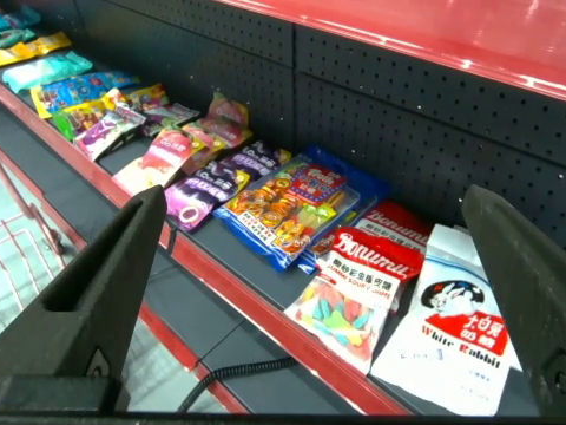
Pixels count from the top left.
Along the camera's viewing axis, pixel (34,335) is 72 mm out.
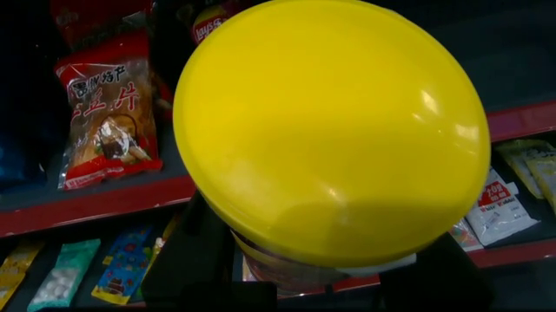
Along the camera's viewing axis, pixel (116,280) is 737 mm out.
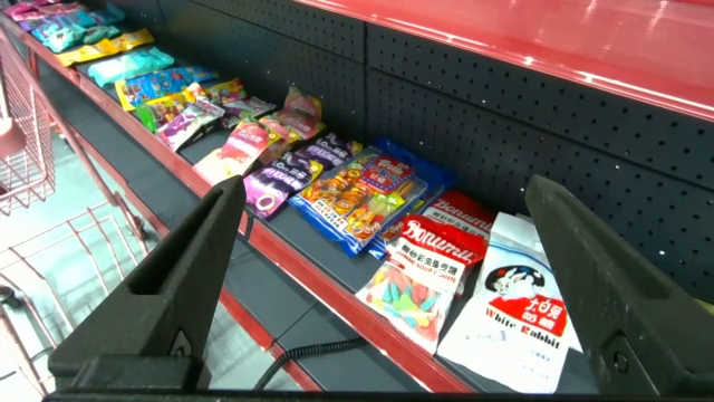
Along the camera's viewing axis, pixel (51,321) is 1023 mm out.
